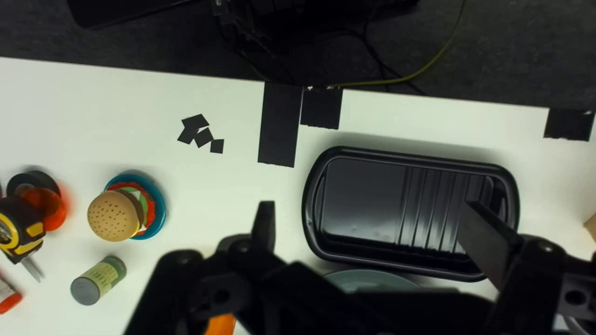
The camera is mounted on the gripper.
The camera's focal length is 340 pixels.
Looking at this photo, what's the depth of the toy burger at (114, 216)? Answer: 432 mm from the camera.
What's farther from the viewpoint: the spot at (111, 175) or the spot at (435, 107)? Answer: That would be the spot at (111, 175).
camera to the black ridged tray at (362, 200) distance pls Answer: Somewhere near 446 mm.
